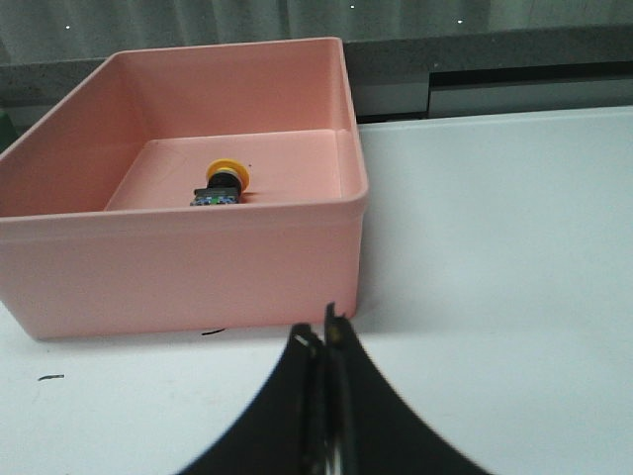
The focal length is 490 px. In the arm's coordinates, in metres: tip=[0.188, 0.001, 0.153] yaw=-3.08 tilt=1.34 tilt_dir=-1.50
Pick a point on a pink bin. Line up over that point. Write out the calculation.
Pink bin: at (109, 251)
Spot straight below the gripper: below the image
Offset right in the image ~ -0.122 m
Offset up in the image ~ 0.140 m
Image right, in the arm's axes = (cos(yaw), sin(yaw)) = (cos(-3.08), sin(-3.08)) = (-0.998, -0.062)
Image up, in the arm's axes = (-sin(yaw), cos(yaw)) = (0.062, -0.998)
Move = offset right * image right + offset up * image up = -0.122 * (-0.998, -0.062) + 0.140 * (0.062, -0.998) = (0.130, -0.132) m
New position = tip + move = (0.188, 0.001) + (0.130, -0.132) = (0.318, -0.131) m
Distance to move = sqrt(0.130**2 + (-0.132)**2) = 0.185 m
Already lined up (within 0.02 m)? 0.185 >= 0.02, so no
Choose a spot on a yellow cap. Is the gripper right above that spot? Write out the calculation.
Yellow cap: at (229, 165)
Spot straight below the gripper: below the image
Offset right in the image ~ -0.084 m
Offset up in the image ~ 0.308 m
Image right, in the arm's axes = (cos(yaw), sin(yaw)) = (cos(-3.08), sin(-3.08)) = (-0.998, -0.062)
Image up, in the arm's axes = (-sin(yaw), cos(yaw)) = (0.062, -0.998)
Move = offset right * image right + offset up * image up = -0.084 * (-0.998, -0.062) + 0.308 * (0.062, -0.998) = (0.103, -0.302) m
New position = tip + move = (0.188, 0.001) + (0.103, -0.302) = (0.291, -0.301) m
Distance to move = sqrt(0.103**2 + (-0.302)**2) = 0.319 m
Lined up (within 0.02 m)? 0.319 >= 0.02, so no
